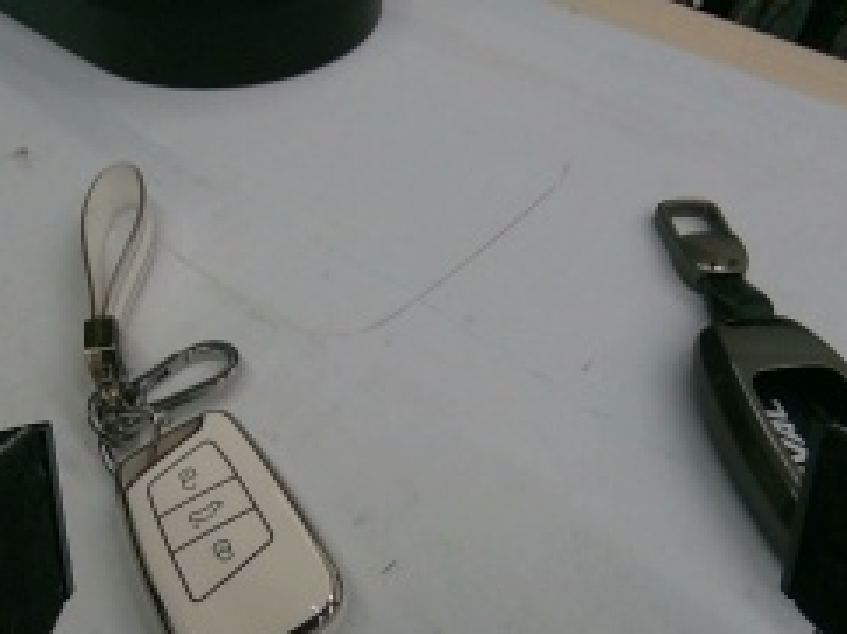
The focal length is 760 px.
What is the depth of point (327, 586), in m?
0.166
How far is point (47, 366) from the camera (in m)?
0.226
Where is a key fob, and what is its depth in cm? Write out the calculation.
Position in the image: (243, 583)
Edges: (149, 588), (299, 513)
Apparent size = √((299 − 149)² + (588 − 513)²) = 168 px
Physical size ≈ 3.7 cm
Distance = focal length × physical size / apparent size = 760 × 3.7 / 168 = 16.7 cm
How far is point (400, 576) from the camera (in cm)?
18.3
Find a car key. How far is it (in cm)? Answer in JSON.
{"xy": [778, 383], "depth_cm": 20.1}
